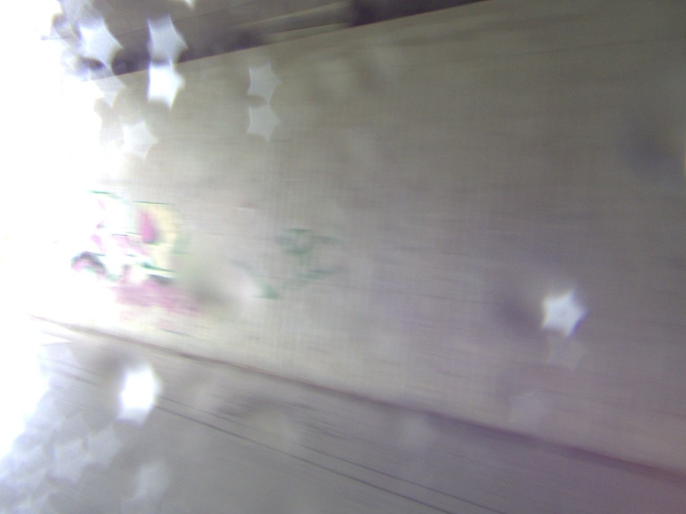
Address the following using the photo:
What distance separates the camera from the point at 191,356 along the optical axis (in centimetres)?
725

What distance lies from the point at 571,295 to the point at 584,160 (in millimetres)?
1222

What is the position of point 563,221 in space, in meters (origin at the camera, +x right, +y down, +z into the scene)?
(2.07, -0.32, 5.54)

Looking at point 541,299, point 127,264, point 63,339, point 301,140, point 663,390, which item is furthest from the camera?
point 127,264

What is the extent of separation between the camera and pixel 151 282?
781 centimetres

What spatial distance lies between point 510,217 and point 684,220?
55.9 inches

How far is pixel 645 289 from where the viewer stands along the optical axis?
5185mm

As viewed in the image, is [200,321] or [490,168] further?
[200,321]

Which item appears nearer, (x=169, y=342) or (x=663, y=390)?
(x=663, y=390)

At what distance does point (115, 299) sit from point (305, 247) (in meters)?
3.31

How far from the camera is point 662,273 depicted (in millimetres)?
5151

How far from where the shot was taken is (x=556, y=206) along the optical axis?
5.55 meters

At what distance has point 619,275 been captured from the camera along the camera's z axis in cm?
530

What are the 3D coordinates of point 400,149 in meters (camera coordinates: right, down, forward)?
(0.61, -1.13, 6.30)

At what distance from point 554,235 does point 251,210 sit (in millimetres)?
3556

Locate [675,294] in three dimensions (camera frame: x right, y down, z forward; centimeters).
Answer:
(285, 32, 510)

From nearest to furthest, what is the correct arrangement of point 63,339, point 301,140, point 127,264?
point 301,140 < point 63,339 < point 127,264

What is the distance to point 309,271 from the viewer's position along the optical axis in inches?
264

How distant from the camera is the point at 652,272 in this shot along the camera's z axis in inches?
204

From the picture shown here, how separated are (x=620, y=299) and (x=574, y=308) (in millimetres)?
385

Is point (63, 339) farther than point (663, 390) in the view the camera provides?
Yes

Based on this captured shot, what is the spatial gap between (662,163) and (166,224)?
5887mm

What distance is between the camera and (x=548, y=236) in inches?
220
